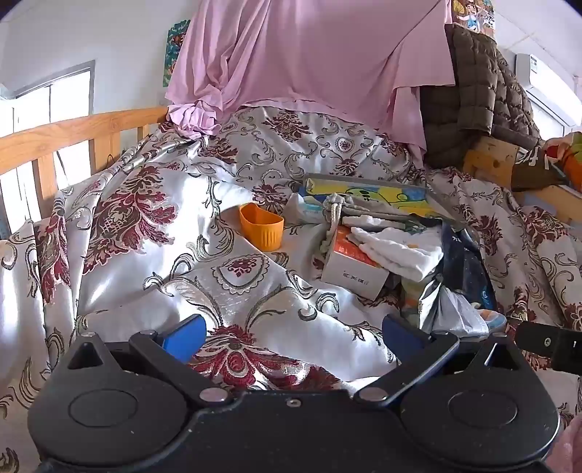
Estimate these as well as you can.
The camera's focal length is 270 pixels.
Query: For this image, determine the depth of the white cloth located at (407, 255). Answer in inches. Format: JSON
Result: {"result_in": 11.8}
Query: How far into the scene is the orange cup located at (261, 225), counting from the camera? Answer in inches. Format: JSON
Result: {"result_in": 14.0}
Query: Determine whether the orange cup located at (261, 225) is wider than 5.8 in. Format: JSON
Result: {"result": false}
